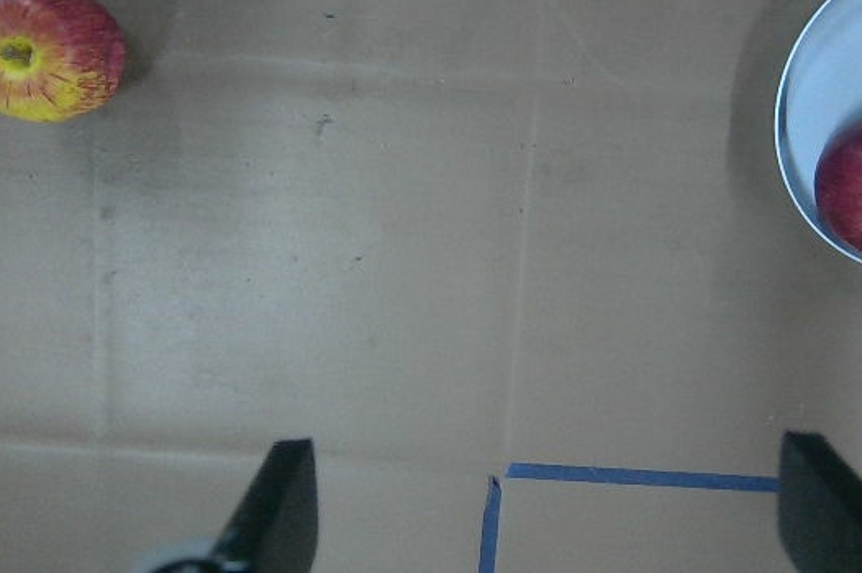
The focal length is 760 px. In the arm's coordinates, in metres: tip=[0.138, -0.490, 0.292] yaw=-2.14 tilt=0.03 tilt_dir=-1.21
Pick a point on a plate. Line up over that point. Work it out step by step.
Plate: pixel (841, 74)
Where the gripper would land: (502, 242)
Gap right in the picture ≈ 0.195 m
Gap up in the picture ≈ 0.093 m
Picture right, in the arm's axes = (cos(yaw), sin(yaw)) = (cos(-2.14), sin(-2.14)) = (-0.539, -0.842)
Picture up, in the arm's axes = (-sin(yaw), cos(yaw)) = (0.842, -0.539)
Move = gap right · picture right + gap up · picture up = 0.195 · (-0.539, -0.842) + 0.093 · (0.842, -0.539) = (-0.027, -0.214) m
Goal = tip + move = (0.138, -0.490) + (-0.027, -0.214) = (0.111, -0.704) m
Length of the move = √((-0.027)² + (-0.214)²) = 0.216 m
Already lined up (within 0.02 m)? 0.216 ≥ 0.02, so no
